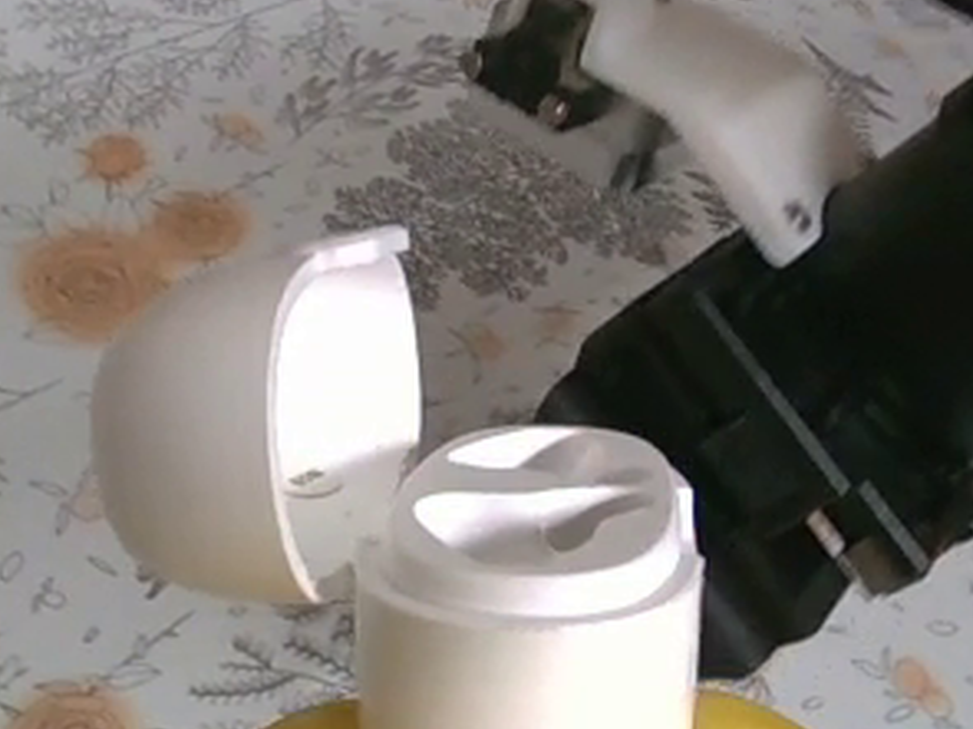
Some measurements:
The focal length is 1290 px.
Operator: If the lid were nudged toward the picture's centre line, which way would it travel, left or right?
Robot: right
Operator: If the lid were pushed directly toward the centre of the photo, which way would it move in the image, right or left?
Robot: right
